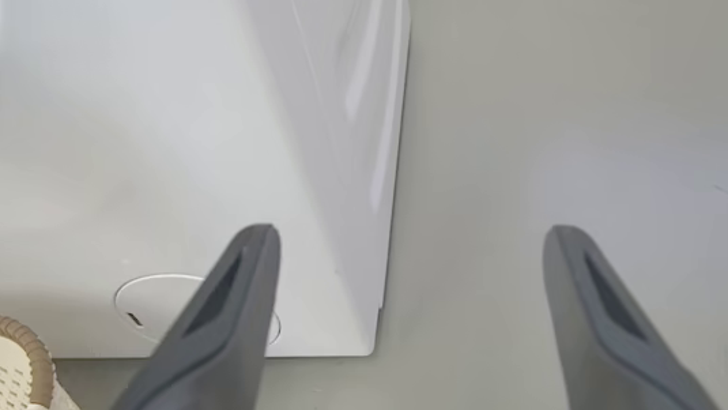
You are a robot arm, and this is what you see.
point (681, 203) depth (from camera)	0.51 m
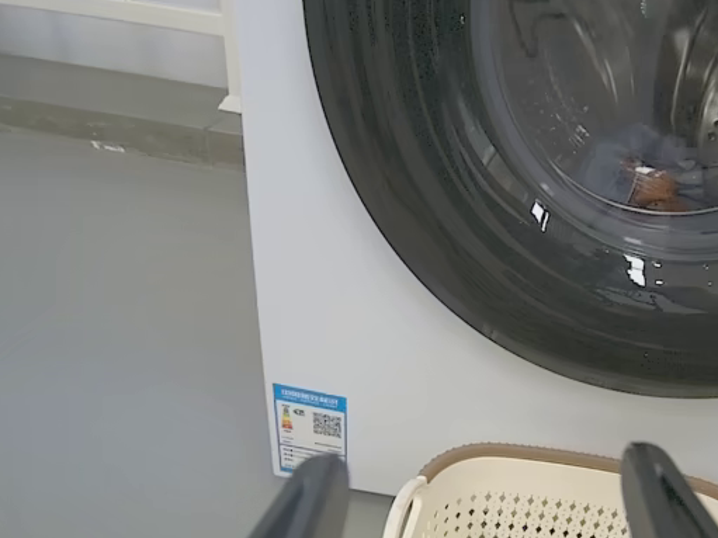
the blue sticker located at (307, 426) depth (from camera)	0.62 m
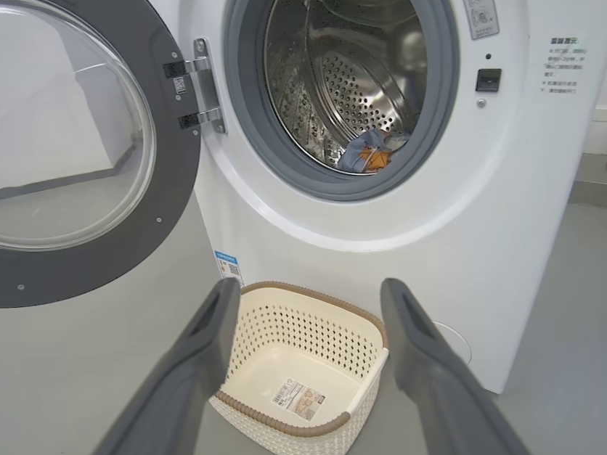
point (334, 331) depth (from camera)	0.58 m
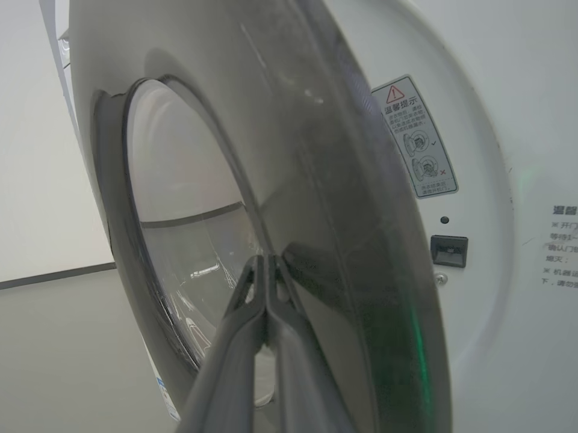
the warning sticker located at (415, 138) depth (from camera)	0.18 m
